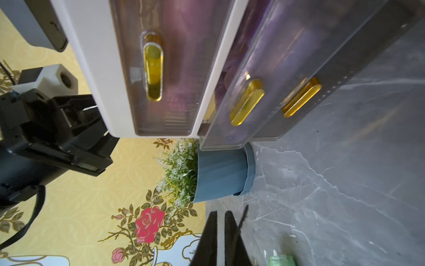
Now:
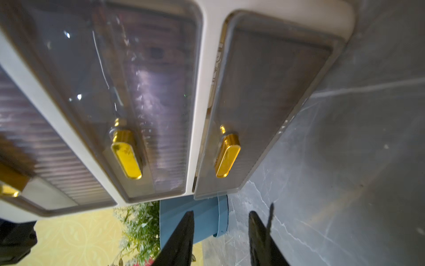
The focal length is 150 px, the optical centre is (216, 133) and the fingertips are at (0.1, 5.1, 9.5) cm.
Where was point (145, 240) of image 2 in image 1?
[183, 187]
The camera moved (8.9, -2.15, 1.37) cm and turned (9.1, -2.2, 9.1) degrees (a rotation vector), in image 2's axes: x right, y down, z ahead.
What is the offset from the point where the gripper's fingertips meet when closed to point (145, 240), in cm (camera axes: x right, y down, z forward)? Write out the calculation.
In image 1: (183, 187)
Lens distortion: small
Without the rotation = (183, 187) rotated by (-9.1, 2.2, -9.1) degrees = (198, 220)
Shift in x = 198 - 145 = 53 px
Pixels from centre = 198 - 216 = -18 px
Depth = (focal length · move right - pixels from centre · move ahead) / shift = (150 · 8.9 - (-18) · 1.37) / 53 = (1335 - (-24.66)) / 53 = 1359.66 / 53 = 25.7 cm
Right of the camera ≈ -12.4 cm
Down from the camera ≈ 17.2 cm
From the fingertips = (right, down, depth) - fingertips = (-12.4, 17.2, 25.7) - (0.1, 5.1, 9.5) = (-12.5, 12.1, 16.2) cm
Between the fingers? no
